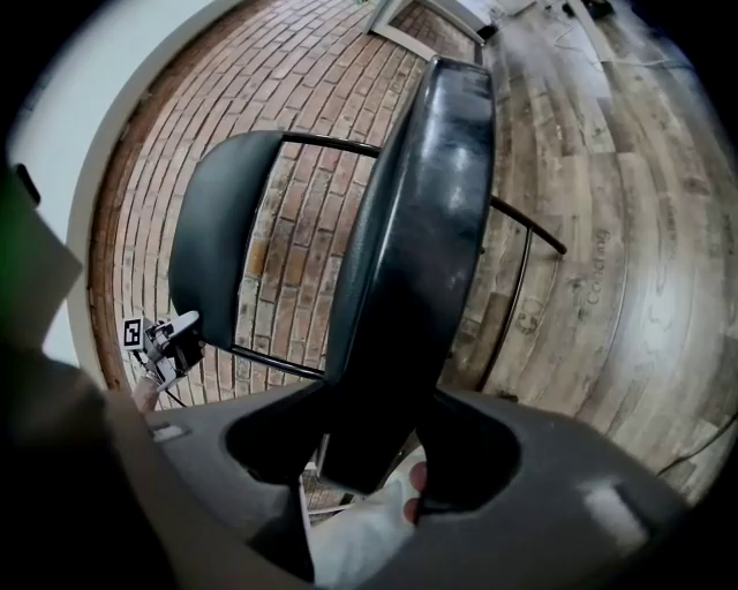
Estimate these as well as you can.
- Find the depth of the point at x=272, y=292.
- Looks like 485 mm.
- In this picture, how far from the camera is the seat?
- That's 70 mm.
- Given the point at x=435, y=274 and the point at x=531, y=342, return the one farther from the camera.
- That would be the point at x=531, y=342.
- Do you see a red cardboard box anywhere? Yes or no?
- no
